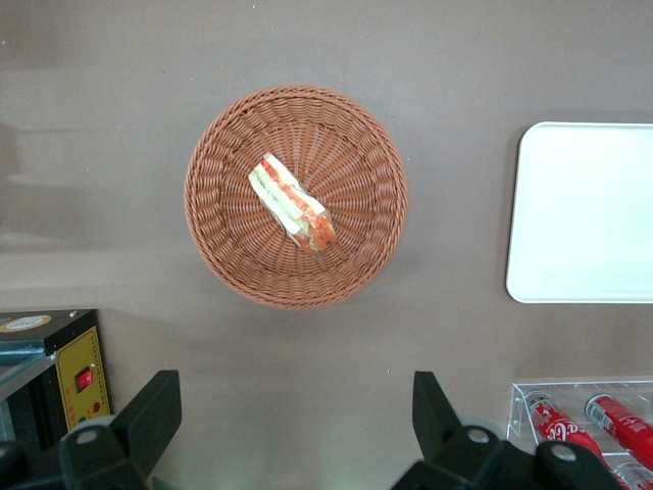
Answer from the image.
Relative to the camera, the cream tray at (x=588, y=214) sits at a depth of 59 cm.
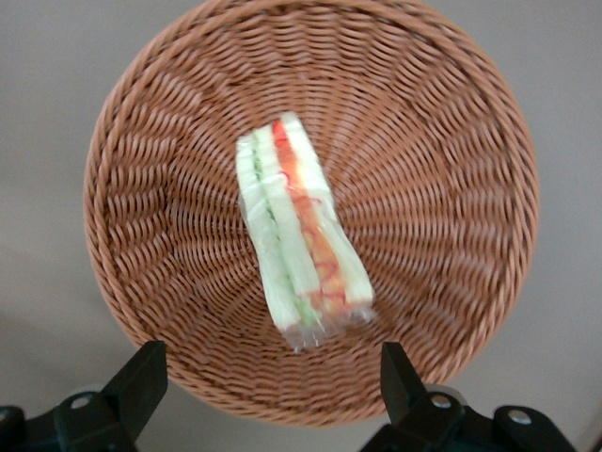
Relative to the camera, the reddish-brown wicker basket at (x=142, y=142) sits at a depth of 25 cm.
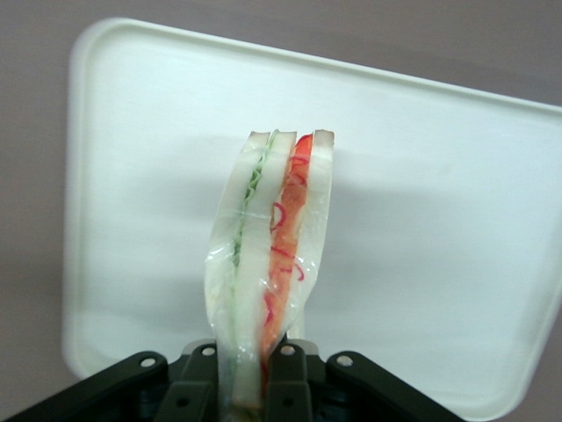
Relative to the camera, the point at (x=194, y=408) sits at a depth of 8 cm.
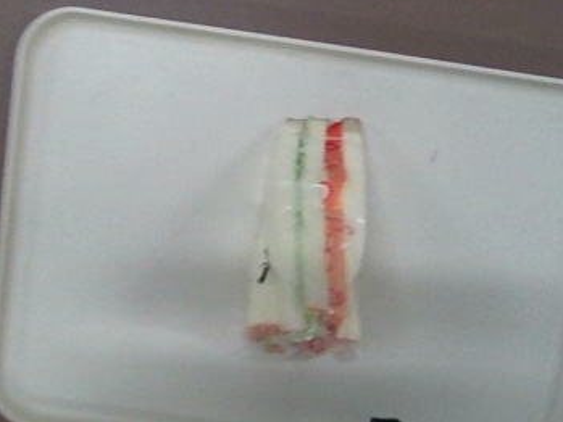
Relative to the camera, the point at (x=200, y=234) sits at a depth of 39 cm.
